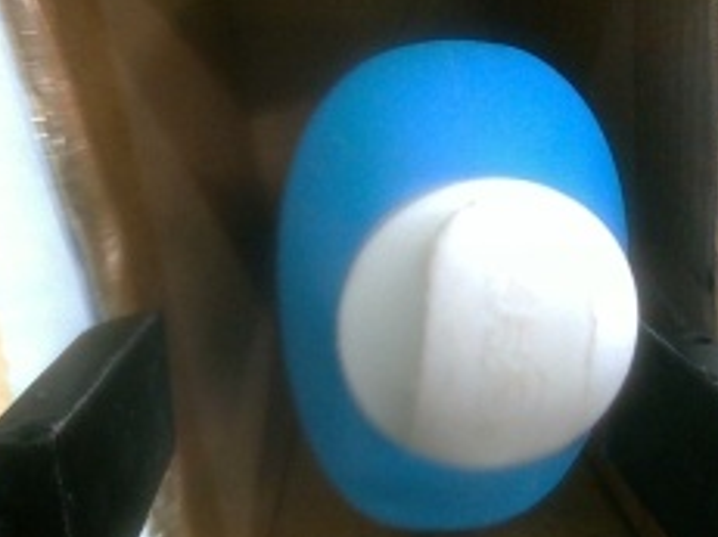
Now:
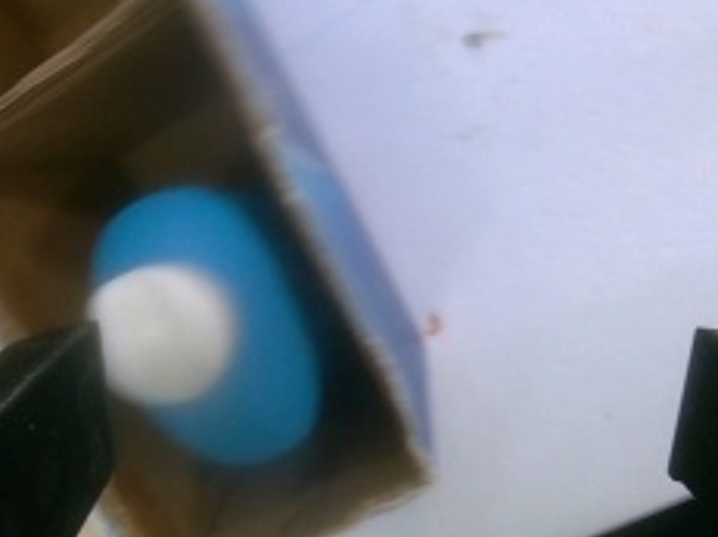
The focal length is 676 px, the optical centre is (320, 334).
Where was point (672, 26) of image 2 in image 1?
out of view
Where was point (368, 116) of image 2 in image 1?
hidden
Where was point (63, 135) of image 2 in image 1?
out of view
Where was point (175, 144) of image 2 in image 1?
[313, 0]
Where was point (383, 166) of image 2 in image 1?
hidden
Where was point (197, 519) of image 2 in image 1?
out of view
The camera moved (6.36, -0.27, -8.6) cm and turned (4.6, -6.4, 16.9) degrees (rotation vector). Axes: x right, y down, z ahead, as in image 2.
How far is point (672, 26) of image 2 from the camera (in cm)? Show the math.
Match in image 1: out of view, so can't triangulate
Depth by eye: about 29.8 cm
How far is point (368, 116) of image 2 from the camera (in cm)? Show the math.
Match in image 1: hidden, so can't triangulate
Depth by eye: about 31.9 cm
